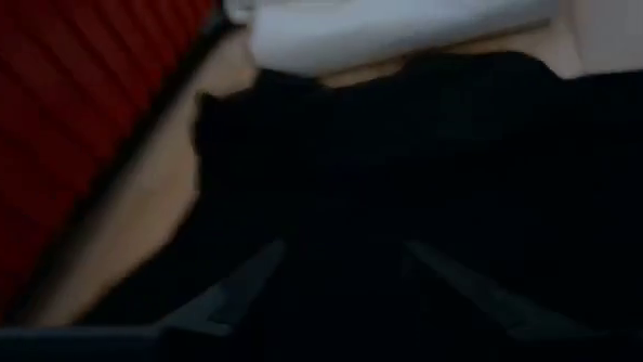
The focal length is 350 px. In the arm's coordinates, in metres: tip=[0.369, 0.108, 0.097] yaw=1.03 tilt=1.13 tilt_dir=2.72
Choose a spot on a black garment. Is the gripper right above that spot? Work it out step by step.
Black garment: at (473, 156)
Spot straight below the gripper: (384, 356)
Offset right in the image ≈ 0.075 m
Offset up in the image ≈ 0.114 m
Image right, in the arm's axes = (cos(yaw), sin(yaw)) = (cos(1.03), sin(1.03)) = (0.515, 0.857)
Image up, in the arm's axes = (-sin(yaw), cos(yaw)) = (-0.857, 0.515)
Move = offset right × image right + offset up × image up = 0.075 × (0.515, 0.857) + 0.114 × (-0.857, 0.515) = (-0.059, 0.123) m
Target = tip + move = (0.369, 0.108) + (-0.059, 0.123) = (0.310, 0.231) m
Distance to move = √((-0.059)² + 0.123²) = 0.136 m
Lined up (within 0.02 m)? 0.136 ≥ 0.02, so no
